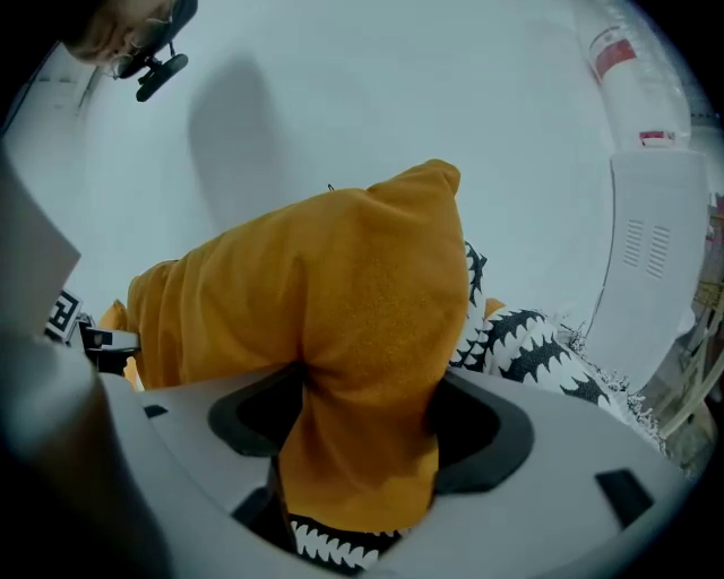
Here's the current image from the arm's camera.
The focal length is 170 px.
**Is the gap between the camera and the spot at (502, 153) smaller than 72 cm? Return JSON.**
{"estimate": true}

